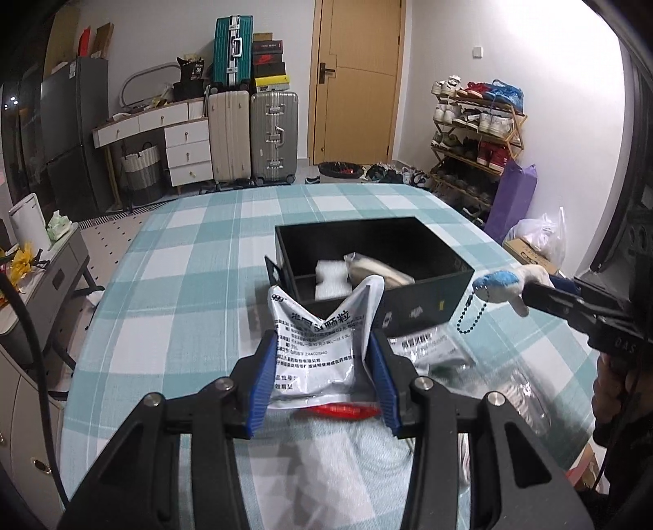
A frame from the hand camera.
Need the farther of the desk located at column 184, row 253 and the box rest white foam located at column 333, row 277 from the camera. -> desk
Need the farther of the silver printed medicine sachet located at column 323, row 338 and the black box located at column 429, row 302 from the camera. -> black box
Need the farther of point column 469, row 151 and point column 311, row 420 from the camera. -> point column 469, row 151
